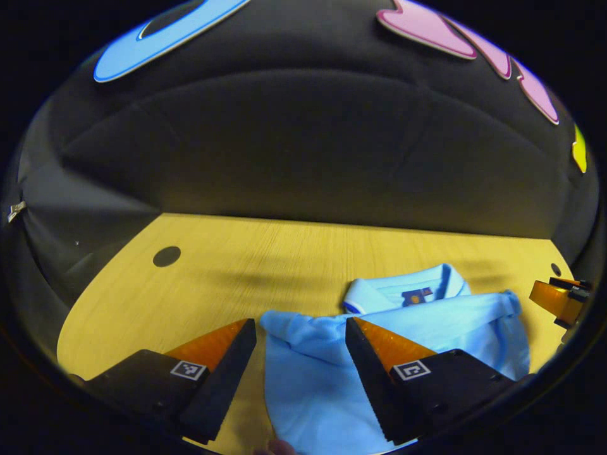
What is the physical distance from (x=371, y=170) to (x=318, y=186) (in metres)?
0.07

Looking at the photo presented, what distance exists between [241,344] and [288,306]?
119mm

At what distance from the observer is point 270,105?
17.6 centimetres

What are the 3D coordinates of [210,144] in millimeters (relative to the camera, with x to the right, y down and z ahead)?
(-119, -123, 222)

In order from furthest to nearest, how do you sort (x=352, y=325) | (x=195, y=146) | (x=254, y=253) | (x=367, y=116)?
1. (x=254, y=253)
2. (x=195, y=146)
3. (x=367, y=116)
4. (x=352, y=325)

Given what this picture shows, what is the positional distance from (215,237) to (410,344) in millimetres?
334

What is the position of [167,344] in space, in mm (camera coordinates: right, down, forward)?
(-161, 157, 160)

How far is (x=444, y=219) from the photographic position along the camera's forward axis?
0.28m

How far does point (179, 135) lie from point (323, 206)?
0.24m

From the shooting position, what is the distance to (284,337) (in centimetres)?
17.0

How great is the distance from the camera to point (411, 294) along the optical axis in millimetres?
211

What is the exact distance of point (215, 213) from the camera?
0.36m

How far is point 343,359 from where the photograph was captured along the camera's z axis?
0.14 m

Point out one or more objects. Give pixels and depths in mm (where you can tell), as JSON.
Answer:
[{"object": "collar", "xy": [396, 292], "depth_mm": 217}, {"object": "wooden table", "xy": [226, 278], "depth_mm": 257}, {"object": "light blue shirt", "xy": [396, 328]}]

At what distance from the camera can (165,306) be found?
0.21 meters

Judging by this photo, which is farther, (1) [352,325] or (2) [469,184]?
(2) [469,184]

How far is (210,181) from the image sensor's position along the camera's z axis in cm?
28.3

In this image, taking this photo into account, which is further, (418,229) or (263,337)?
(418,229)
